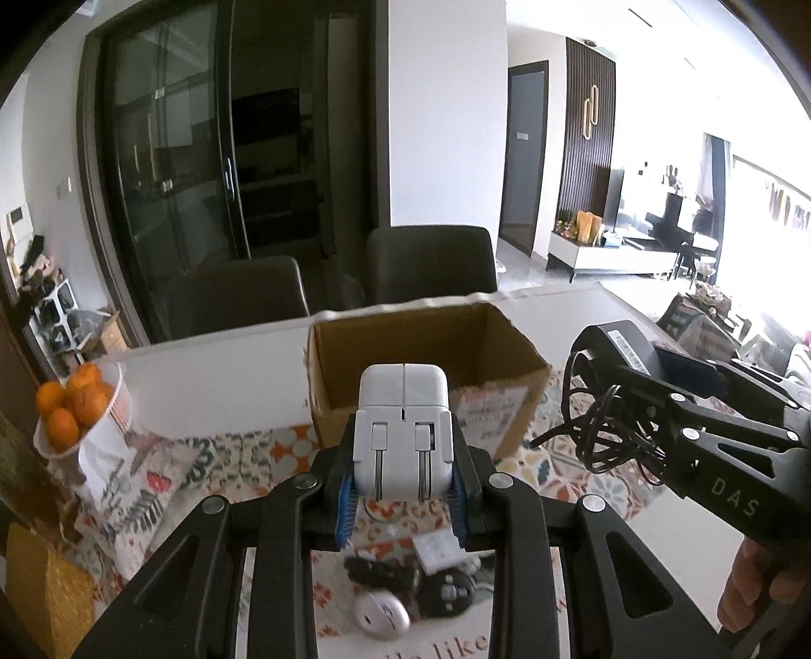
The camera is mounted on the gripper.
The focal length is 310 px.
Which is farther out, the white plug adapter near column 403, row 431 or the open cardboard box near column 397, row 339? the open cardboard box
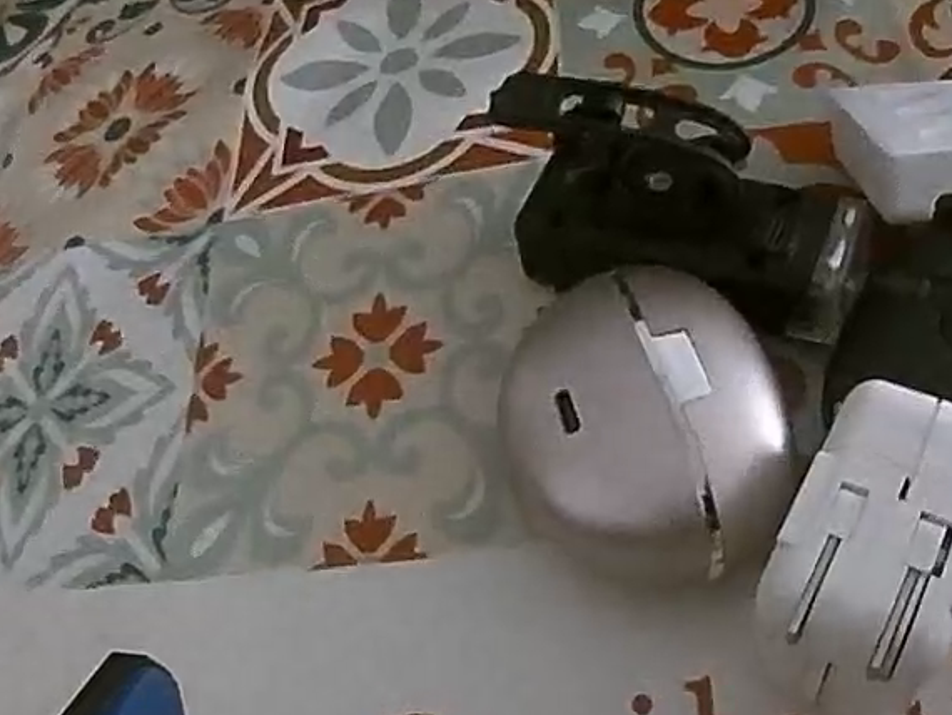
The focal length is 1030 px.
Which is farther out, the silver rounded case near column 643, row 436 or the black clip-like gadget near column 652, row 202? the black clip-like gadget
